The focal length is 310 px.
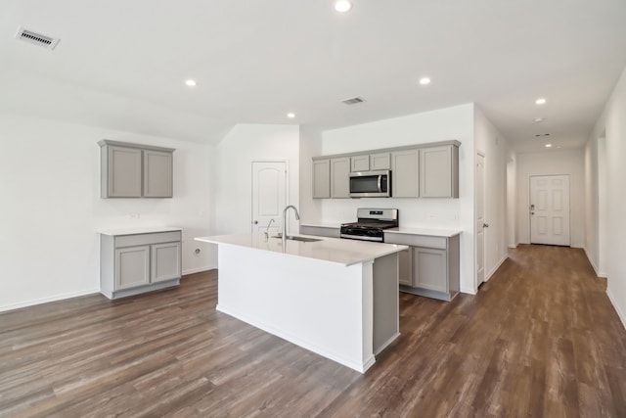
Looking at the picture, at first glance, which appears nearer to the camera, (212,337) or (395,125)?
(212,337)

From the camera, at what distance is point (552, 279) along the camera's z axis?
509cm

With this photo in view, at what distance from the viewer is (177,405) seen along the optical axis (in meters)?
2.03

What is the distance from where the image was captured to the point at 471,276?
4.38m

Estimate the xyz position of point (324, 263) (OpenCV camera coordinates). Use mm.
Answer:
(98, 477, 2689)

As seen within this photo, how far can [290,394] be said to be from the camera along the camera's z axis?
2.14m

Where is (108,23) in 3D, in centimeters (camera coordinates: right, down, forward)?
(-159, -143, 239)

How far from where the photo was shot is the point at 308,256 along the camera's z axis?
2463 millimetres

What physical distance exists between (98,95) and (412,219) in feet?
15.6

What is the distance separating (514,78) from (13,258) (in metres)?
6.34

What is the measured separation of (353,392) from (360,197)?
3504mm

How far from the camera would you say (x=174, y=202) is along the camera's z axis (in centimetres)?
536

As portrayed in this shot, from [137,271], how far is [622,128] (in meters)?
6.25

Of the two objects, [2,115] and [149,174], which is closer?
[2,115]

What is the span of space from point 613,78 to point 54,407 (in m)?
5.93

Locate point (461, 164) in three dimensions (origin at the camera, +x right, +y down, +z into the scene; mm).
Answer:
(2152, -639, 4488)

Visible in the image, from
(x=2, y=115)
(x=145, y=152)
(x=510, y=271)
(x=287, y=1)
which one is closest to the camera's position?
(x=287, y=1)

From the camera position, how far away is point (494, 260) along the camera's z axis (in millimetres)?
5645

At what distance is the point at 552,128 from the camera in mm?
5863

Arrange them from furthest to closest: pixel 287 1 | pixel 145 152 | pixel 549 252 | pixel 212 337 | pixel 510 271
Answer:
1. pixel 549 252
2. pixel 510 271
3. pixel 145 152
4. pixel 212 337
5. pixel 287 1

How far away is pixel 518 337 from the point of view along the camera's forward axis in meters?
3.00

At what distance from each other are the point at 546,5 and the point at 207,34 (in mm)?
2531

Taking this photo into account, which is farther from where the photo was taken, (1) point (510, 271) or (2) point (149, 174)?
(1) point (510, 271)
